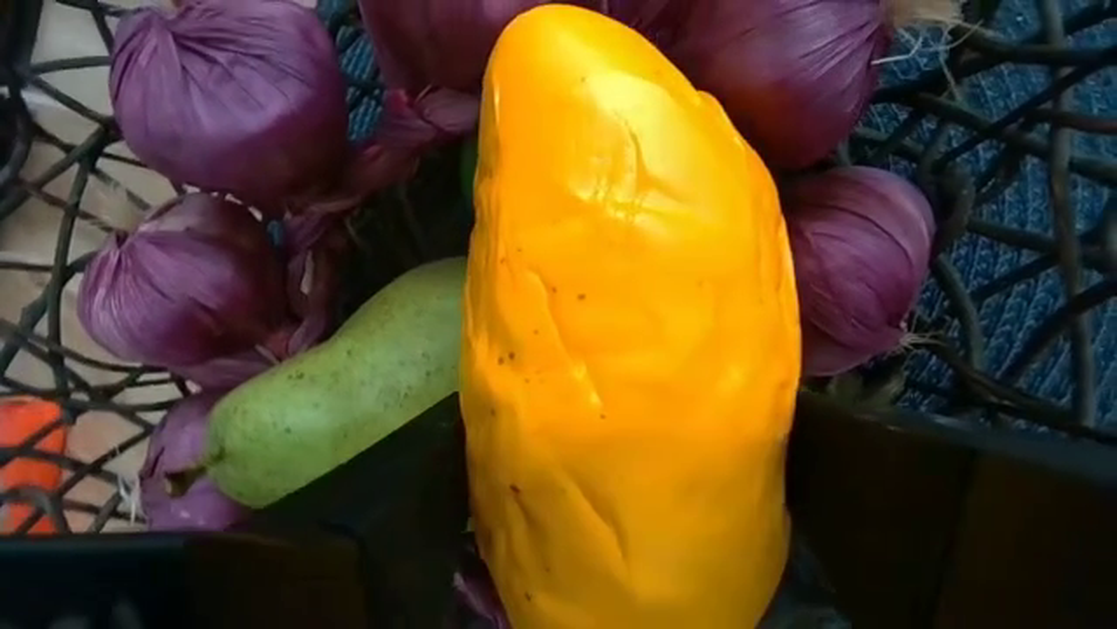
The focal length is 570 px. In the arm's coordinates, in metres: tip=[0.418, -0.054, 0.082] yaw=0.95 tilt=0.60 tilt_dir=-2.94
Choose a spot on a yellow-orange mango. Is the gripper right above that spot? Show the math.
Yellow-orange mango: pixel (630, 315)
Spot straight below the gripper: (623, 411)
Error right in the picture ≈ 0.013 m
Error up in the picture ≈ 0.018 m
Picture right, in the arm's axes = (cos(yaw), sin(yaw)) = (cos(0.95), sin(0.95)) = (0.582, 0.813)
Picture up, in the arm's axes = (-sin(yaw), cos(yaw)) = (-0.813, 0.582)
Move = error right · picture right + error up · picture up = 0.013 · (0.582, 0.813) + 0.018 · (-0.813, 0.582) = (-0.007, 0.021) m
New position = tip + move = (0.418, -0.054) + (-0.007, 0.021) = (0.411, -0.033) m
Distance to move = √((-0.007)² + 0.021²) = 0.022 m
Lined up (within 0.02 m)? 0.022 ≥ 0.02, so no
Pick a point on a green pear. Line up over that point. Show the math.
Green pear: pixel (332, 402)
Spot straight below the gripper: (623, 411)
Error right in the picture ≈ -0.055 m
Error up in the picture ≈ 0.001 m
Picture right, in the arm's axes = (cos(yaw), sin(yaw)) = (cos(0.95), sin(0.95)) = (0.582, 0.813)
Picture up, in the arm's axes = (-sin(yaw), cos(yaw)) = (-0.813, 0.582)
Move = error right · picture right + error up · picture up = -0.055 · (0.582, 0.813) + 0.001 · (-0.813, 0.582) = (-0.033, -0.044) m
New position = tip + move = (0.418, -0.054) + (-0.033, -0.044) = (0.385, -0.098) m
Distance to move = √((-0.033)² + (-0.044)²) = 0.055 m
Lined up before moving (within 0.02 m)? 0.055 ≥ 0.02, so no
